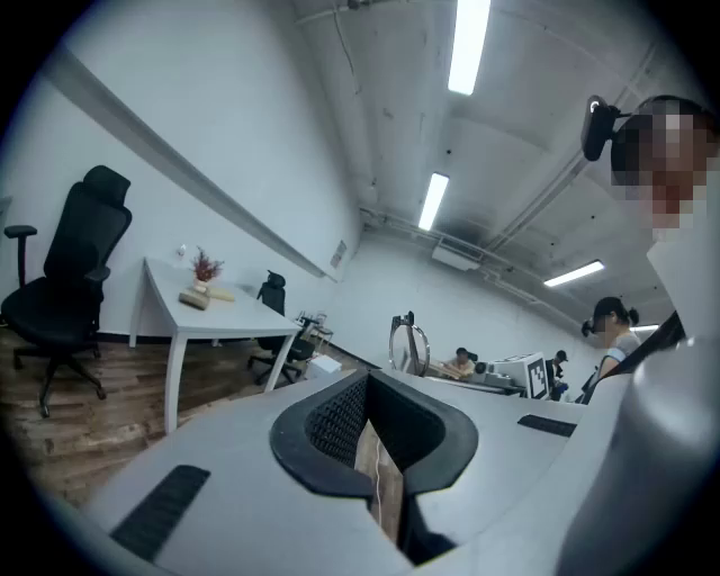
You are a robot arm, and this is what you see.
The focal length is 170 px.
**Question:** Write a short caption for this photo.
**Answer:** A fisheye view of a white-walled room with desks, office chairs and several people at work.

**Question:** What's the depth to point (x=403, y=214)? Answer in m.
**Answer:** 3.38

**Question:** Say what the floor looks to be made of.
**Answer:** Wood or wood-look planks

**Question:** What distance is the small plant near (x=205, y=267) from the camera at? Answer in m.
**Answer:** 0.87

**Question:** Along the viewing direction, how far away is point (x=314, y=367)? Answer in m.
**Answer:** 1.98

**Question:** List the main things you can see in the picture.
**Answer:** Black office chairs, a white table with a reddish plant on it, a round mirror, ceiling lights, several people and a black gripper-like part in front.

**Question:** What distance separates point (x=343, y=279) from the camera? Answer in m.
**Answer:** 4.06

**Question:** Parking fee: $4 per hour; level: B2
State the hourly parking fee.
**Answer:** $4 per hour

